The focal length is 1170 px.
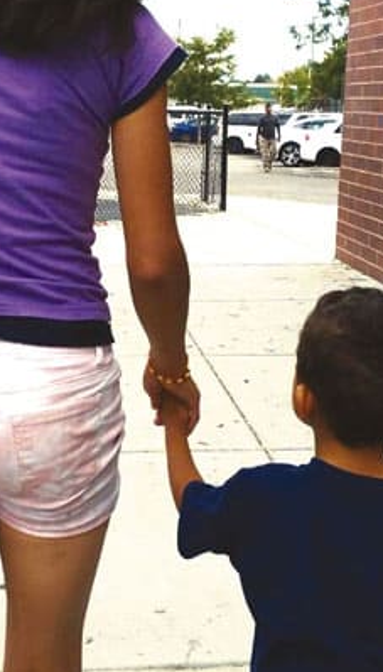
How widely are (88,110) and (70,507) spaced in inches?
22.6

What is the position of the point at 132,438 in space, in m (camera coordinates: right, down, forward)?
(-0.26, 0.45, 5.17)

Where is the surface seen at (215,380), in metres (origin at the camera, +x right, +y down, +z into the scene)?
(0.12, 0.24, 6.20)

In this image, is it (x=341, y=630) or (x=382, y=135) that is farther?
(x=382, y=135)

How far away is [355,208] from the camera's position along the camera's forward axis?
407 inches

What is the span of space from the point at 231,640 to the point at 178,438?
1.54 meters

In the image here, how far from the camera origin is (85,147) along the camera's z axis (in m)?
1.65

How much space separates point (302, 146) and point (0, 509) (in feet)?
105

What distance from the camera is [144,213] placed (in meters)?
1.69

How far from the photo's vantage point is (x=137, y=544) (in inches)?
156

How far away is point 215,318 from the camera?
796cm

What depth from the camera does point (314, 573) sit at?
62.3 inches

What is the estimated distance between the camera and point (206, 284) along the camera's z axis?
31.2 feet

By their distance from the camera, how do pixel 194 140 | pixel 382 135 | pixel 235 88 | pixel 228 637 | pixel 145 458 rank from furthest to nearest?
1. pixel 235 88
2. pixel 194 140
3. pixel 382 135
4. pixel 145 458
5. pixel 228 637

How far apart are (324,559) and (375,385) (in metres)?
0.24

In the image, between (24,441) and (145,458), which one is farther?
(145,458)

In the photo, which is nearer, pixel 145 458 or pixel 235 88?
pixel 145 458

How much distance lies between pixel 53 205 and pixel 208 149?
16.2 m

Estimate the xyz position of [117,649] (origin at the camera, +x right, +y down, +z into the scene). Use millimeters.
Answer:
(-207, 873, 3228)

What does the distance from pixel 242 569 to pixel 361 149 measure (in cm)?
878

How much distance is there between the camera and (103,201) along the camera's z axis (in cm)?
1722

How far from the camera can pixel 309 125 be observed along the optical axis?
3323 cm

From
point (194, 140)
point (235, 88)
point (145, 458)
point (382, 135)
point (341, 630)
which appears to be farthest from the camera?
point (235, 88)
